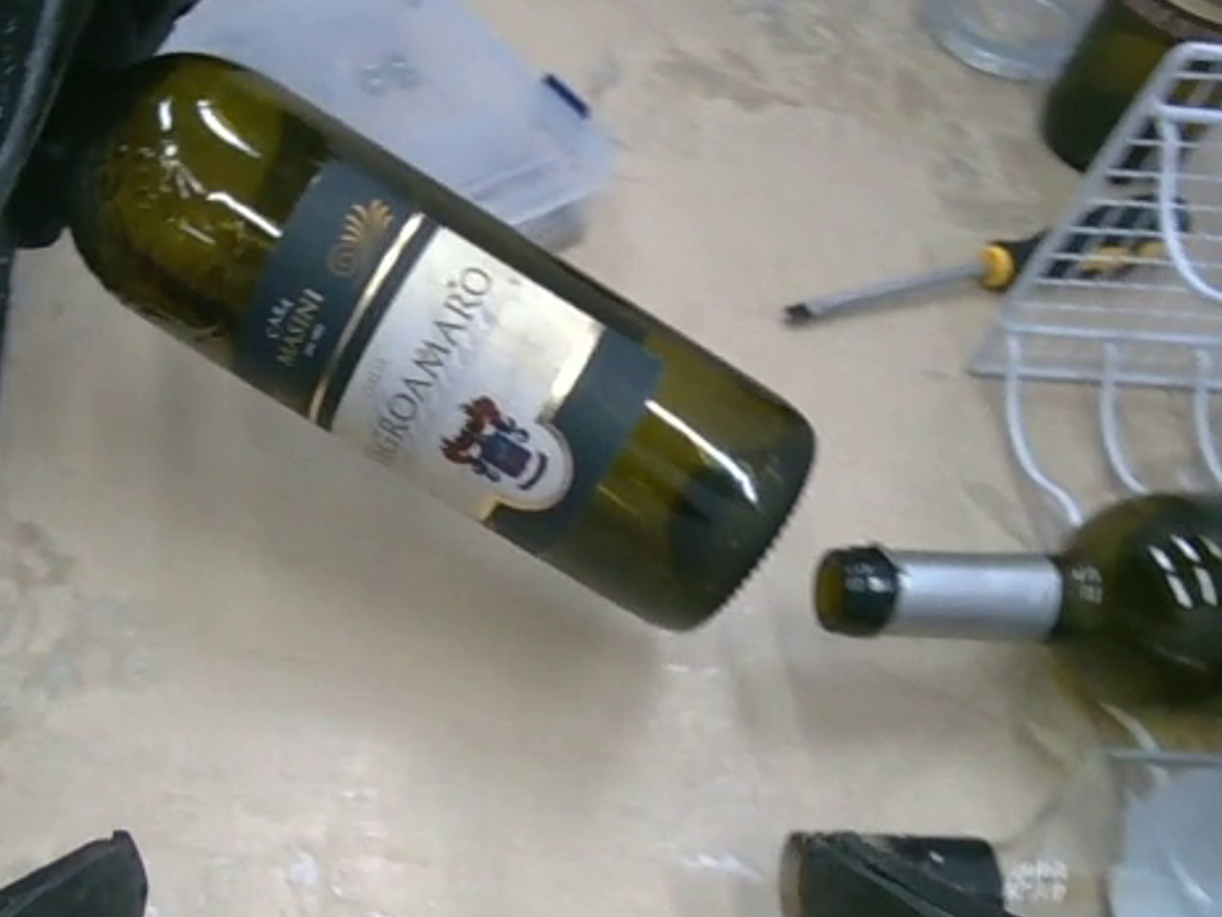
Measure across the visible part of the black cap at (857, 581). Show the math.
Physical size ~ 2.7 cm
Edge pixels: (857, 546), (857, 636)
Size in the image = 636 - 546 = 90 px
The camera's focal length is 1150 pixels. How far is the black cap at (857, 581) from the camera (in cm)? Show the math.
Distance from the camera = focal length * physical size / size in the image = 1150 * 2.7 / 90 = 34.5 cm
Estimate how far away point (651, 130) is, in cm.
53.2
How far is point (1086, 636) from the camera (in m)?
0.35
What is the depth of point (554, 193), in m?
0.45
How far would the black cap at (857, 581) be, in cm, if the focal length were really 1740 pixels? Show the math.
Distance from the camera = focal length * physical size / size in the image = 1740 * 2.7 / 90 = 52.2 cm
